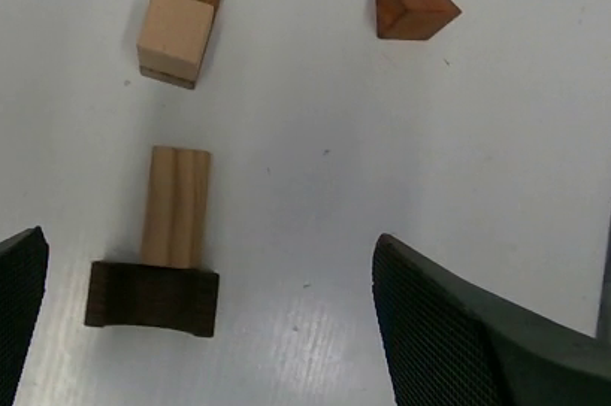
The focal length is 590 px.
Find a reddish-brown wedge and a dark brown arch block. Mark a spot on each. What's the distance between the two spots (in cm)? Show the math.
Reddish-brown wedge: at (413, 5), depth: about 29.0 cm
Dark brown arch block: at (151, 299), depth: about 28.1 cm
Difference across the image: about 19.3 cm
Depth difference = 29.0 - 28.1 = 0.9 cm
Straight-line distance = sqrt(difference across the image^2 + depth difference^2) = sqrt(19.3^2 + 0.9^2) = 19.3 cm
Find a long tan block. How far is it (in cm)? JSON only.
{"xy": [177, 206], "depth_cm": 29.0}
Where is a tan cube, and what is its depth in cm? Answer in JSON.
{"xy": [171, 36], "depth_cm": 27.0}
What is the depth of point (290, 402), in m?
0.297
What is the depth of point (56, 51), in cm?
30.8
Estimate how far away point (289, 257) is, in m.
0.306
